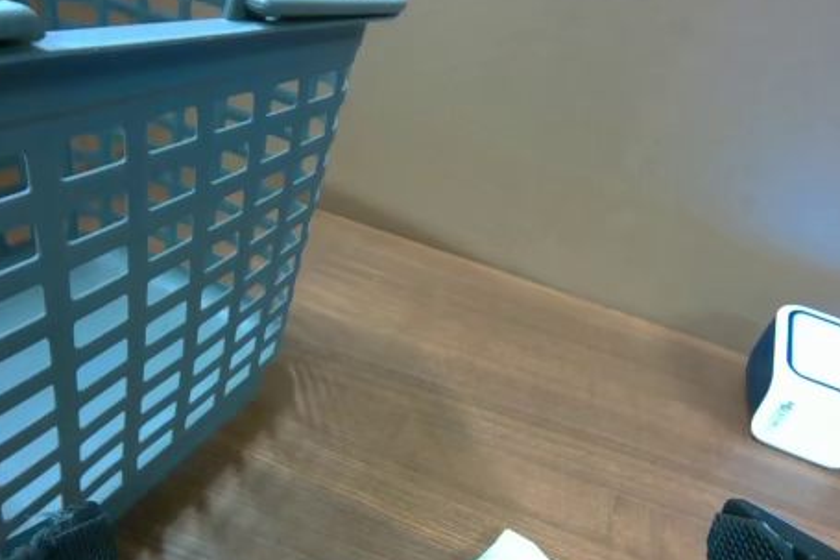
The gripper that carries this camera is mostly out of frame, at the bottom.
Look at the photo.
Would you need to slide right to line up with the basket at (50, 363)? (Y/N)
N

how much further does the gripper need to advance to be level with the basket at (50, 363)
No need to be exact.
0.11 meters in the pointing direction.

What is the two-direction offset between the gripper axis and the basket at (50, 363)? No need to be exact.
You'd move 0.13 meters left and 0.04 meters down.

